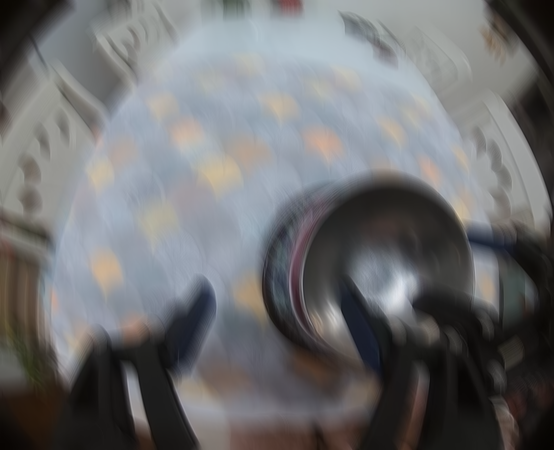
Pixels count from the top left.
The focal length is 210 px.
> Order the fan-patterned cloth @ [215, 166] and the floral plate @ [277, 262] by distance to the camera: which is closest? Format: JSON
{"estimate": "floral plate"}
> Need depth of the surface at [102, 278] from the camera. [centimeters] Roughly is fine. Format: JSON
{"estimate_cm": 19}
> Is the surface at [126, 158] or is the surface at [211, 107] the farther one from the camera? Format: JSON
{"estimate": "surface at [211, 107]"}
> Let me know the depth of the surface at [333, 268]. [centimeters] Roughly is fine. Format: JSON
{"estimate_cm": 12}
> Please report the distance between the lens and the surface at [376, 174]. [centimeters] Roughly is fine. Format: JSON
{"estimate_cm": 26}
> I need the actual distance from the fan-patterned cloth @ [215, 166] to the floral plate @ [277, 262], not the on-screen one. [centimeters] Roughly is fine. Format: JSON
{"estimate_cm": 14}
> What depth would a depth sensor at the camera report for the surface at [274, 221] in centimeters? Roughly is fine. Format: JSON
{"estimate_cm": 23}
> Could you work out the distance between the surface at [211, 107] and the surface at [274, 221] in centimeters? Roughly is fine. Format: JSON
{"estimate_cm": 20}
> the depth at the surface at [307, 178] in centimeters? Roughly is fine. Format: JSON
{"estimate_cm": 25}
